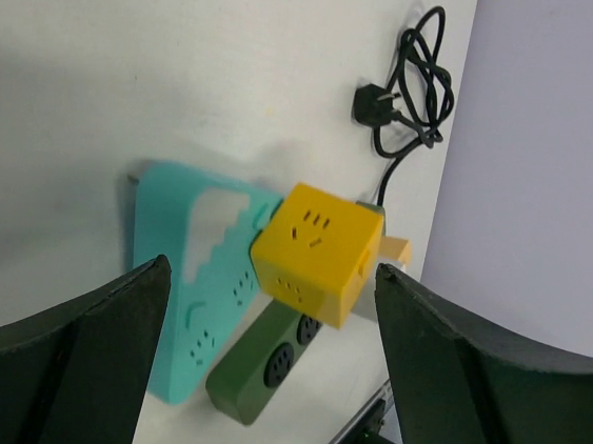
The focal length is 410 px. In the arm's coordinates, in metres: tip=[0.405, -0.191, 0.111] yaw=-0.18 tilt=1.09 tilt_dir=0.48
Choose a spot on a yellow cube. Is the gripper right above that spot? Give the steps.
Yellow cube: at (314, 255)
Where the gripper would land: (145, 232)
Error right in the picture ≈ 0.076 m
Error up in the picture ≈ -0.027 m
Picture right, in the arm's axes = (cos(yaw), sin(yaw)) = (cos(-0.18), sin(-0.18)) = (0.984, -0.179)
Picture up, in the arm's axes = (-sin(yaw), cos(yaw)) = (0.179, 0.984)
Move = error right × picture right + error up × picture up = 0.076 × (0.984, -0.179) + (-0.027) × (0.179, 0.984) = (0.070, -0.040) m
New position = tip + move = (0.405, -0.191) + (0.070, -0.040) = (0.475, -0.231) m
Distance to move = √(0.070² + (-0.040)²) = 0.081 m
Lined up (within 0.02 m)? 0.081 ≥ 0.02, so no
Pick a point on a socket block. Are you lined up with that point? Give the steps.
Socket block: at (255, 366)
Where the gripper would land: (145, 232)
Error right in the picture ≈ 0.085 m
Error up in the picture ≈ -0.128 m
Picture right, in the arm's axes = (cos(yaw), sin(yaw)) = (cos(-0.18), sin(-0.18)) = (0.984, -0.179)
Picture up, in the arm's axes = (-sin(yaw), cos(yaw)) = (0.179, 0.984)
Move = error right × picture right + error up × picture up = 0.085 × (0.984, -0.179) + (-0.128) × (0.179, 0.984) = (0.061, -0.141) m
New position = tip + move = (0.405, -0.191) + (0.061, -0.141) = (0.466, -0.332) m
Distance to move = √(0.061² + (-0.141)²) = 0.154 m
Lined up (within 0.02 m)? 0.154 ≥ 0.02, so no
